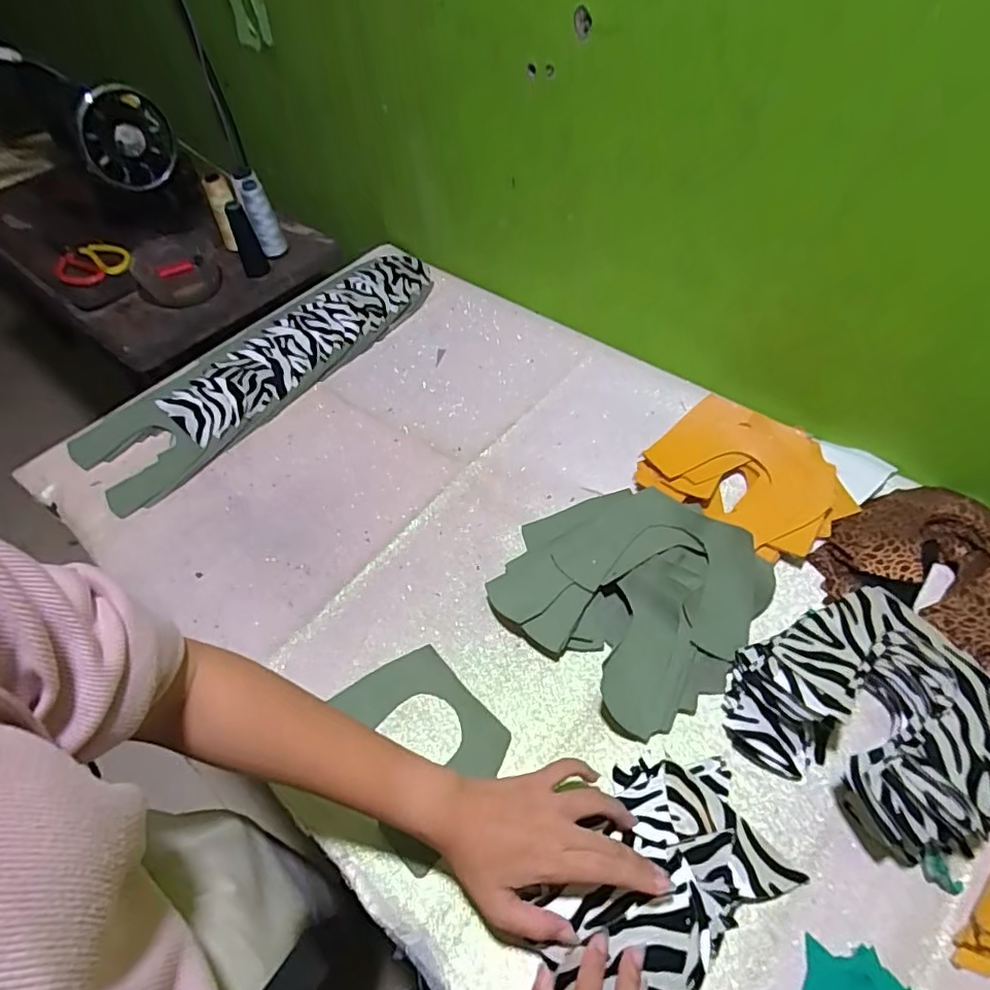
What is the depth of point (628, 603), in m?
0.512
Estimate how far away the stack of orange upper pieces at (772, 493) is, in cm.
60.6
